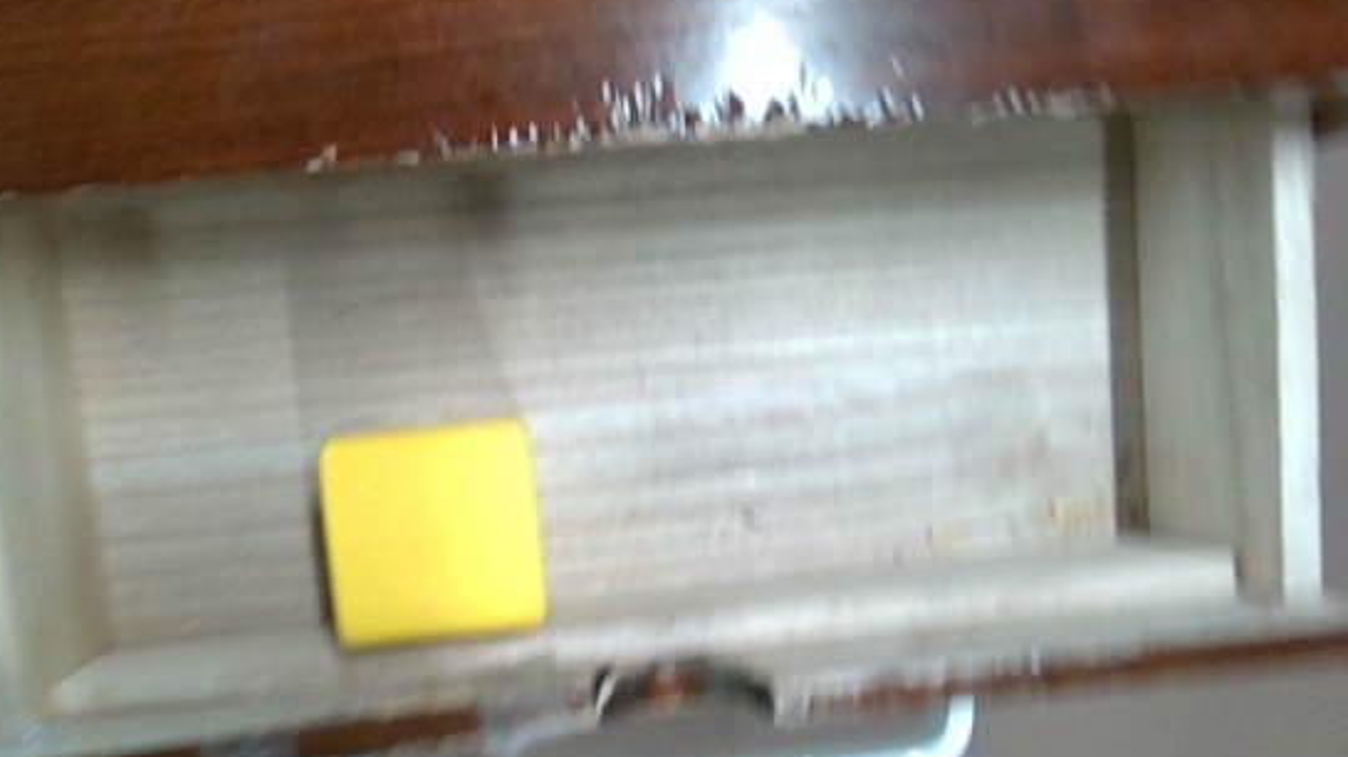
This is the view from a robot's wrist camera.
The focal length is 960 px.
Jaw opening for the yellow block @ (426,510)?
5.0 cm
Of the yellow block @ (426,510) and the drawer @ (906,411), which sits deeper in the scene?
the drawer
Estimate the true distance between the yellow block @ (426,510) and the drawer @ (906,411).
14.1 cm
